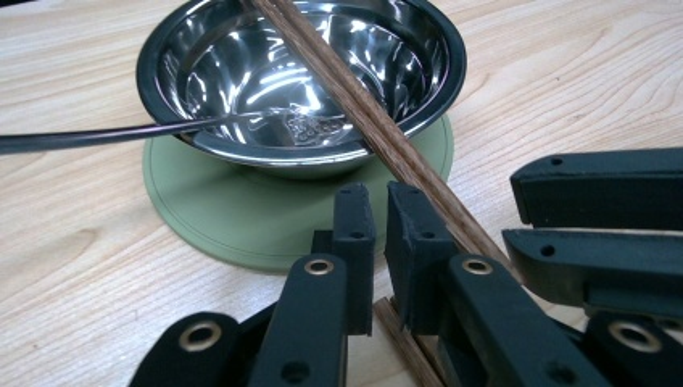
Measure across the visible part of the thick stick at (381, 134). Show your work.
True size ≈ 1.1 cm
Edge pixels: (369, 145), (395, 124)
Size in the image = √((395 − 369)² + (145 − 124)²) = 33 px
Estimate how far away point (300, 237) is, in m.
0.15
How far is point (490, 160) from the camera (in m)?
0.18
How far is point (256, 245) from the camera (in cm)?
14.8
